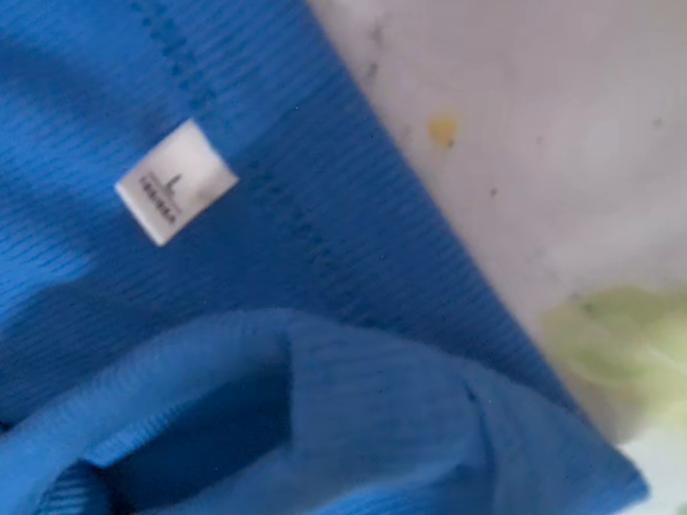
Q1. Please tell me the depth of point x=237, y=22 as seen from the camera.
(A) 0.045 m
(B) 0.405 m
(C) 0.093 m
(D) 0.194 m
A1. C

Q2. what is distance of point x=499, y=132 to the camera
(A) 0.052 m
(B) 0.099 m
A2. B

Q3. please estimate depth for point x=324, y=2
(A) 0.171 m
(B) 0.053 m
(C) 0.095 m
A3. C

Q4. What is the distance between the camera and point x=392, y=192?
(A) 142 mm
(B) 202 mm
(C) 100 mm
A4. C

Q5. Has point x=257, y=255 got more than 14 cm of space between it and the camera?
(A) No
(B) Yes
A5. A

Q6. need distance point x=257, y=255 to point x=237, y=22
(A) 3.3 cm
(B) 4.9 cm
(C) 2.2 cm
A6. A

